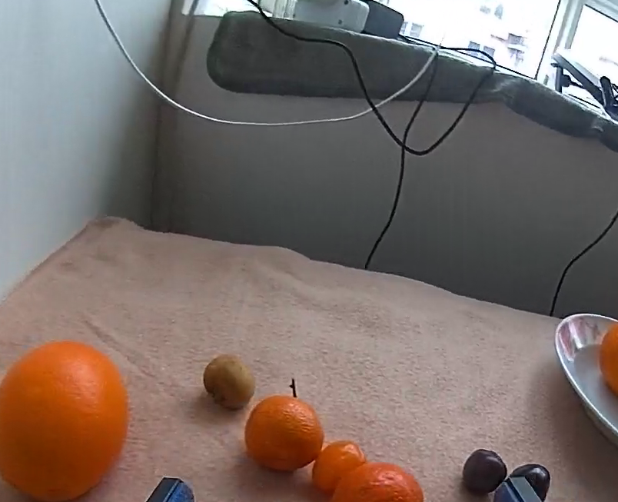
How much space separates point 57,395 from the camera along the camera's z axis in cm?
16.3

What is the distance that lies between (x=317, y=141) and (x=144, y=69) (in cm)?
19.6

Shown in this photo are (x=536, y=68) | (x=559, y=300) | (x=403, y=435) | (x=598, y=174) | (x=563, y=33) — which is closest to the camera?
(x=403, y=435)

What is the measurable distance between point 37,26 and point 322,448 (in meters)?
0.312

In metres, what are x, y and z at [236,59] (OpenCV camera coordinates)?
(-0.077, -0.203, 0.465)

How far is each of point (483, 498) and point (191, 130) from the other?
1.501 feet

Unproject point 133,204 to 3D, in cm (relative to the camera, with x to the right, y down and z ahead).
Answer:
(-19.0, -5.7, 49.1)

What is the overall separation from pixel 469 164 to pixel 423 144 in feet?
0.176

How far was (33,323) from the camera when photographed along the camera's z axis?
10.53 inches

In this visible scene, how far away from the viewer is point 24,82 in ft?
0.824

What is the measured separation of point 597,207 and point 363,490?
0.473 metres

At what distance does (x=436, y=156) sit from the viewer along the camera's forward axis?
19.06 inches

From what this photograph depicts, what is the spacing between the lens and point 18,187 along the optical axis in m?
0.274

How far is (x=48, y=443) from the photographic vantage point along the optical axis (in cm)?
15.3

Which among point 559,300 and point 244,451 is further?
point 559,300

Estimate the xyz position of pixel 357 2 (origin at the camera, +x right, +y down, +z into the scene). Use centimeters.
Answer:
(4.6, -27.5, 46.4)

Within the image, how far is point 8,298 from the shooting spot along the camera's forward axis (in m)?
0.277

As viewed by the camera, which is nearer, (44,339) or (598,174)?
(44,339)

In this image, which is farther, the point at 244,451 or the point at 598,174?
the point at 598,174

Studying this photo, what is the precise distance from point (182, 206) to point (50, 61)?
0.288m

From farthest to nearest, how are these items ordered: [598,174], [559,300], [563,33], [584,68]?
[563,33] > [584,68] > [559,300] > [598,174]

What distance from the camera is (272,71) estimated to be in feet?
1.542

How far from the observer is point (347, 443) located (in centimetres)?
21.0
